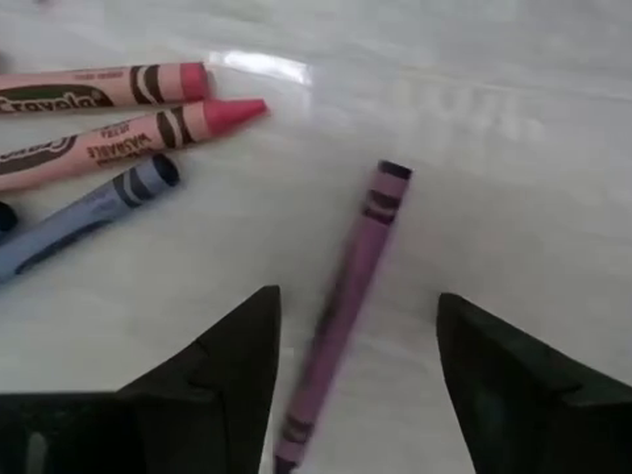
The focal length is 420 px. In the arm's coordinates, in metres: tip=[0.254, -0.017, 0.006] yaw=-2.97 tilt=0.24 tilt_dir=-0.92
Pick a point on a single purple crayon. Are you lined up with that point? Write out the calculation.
Single purple crayon: at (346, 296)
Where the gripper would land: (358, 311)
Offset right in the image: about -0.002 m
Offset up in the image: about 0.005 m
Image right, in the arm's axes = (cos(yaw), sin(yaw)) = (cos(-2.97), sin(-2.97)) = (-0.985, -0.171)
Image up, in the arm's axes = (-sin(yaw), cos(yaw)) = (0.171, -0.985)
Move = offset right * image right + offset up * image up = -0.002 * (-0.985, -0.171) + 0.005 * (0.171, -0.985) = (0.003, -0.005) m
Goal = tip + move = (0.254, -0.017) + (0.003, -0.005) = (0.257, -0.022) m
Distance to move = sqrt(0.003^2 + (-0.005)^2) = 0.006 m
Lined up (within 0.02 m)? 0.006 < 0.02, so yes
